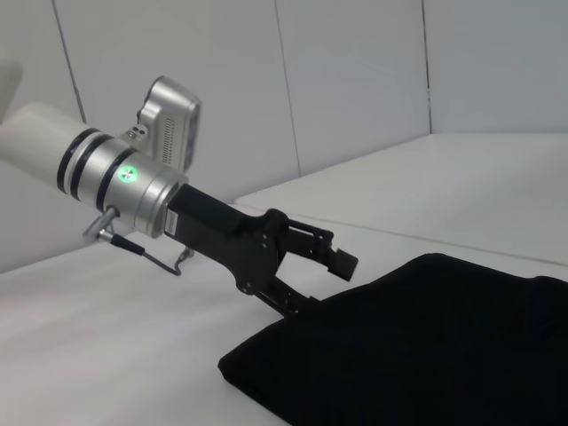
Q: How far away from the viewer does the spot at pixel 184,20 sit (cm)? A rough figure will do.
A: About 87 cm from the camera.
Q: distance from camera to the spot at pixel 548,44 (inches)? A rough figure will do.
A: The spot at pixel 548,44 sits about 41 in away.
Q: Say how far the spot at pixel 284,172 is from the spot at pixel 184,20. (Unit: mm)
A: Roughly 334 mm in a straight line.
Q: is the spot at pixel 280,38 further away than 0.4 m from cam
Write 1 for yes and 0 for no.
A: 1
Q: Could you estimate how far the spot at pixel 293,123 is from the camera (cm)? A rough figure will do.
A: I'd estimate 105 cm.
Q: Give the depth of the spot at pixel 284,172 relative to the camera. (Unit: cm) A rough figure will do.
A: Roughly 106 cm.
